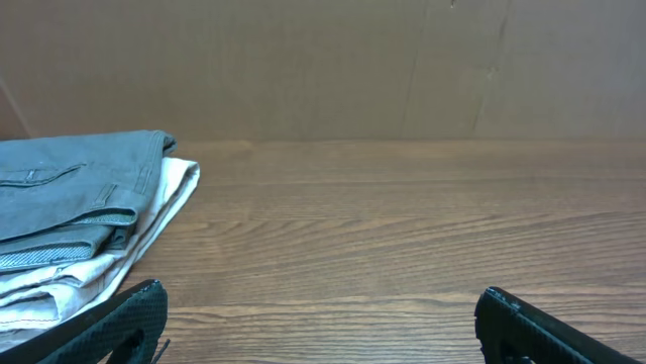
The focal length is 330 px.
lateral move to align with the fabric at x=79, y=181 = 24.0 centimetres left
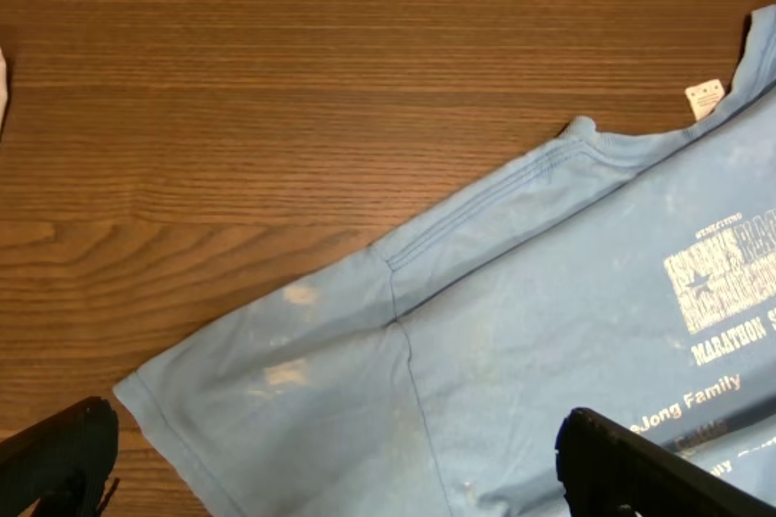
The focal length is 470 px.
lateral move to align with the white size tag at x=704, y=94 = 24.4 centimetres right
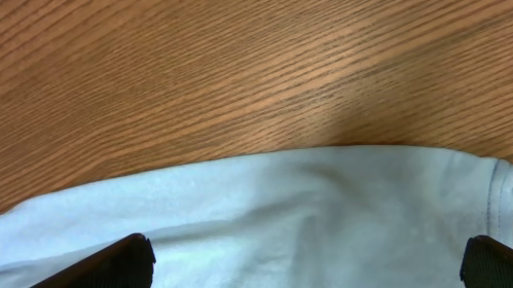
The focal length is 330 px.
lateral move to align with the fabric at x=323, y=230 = 1.0 centimetres right
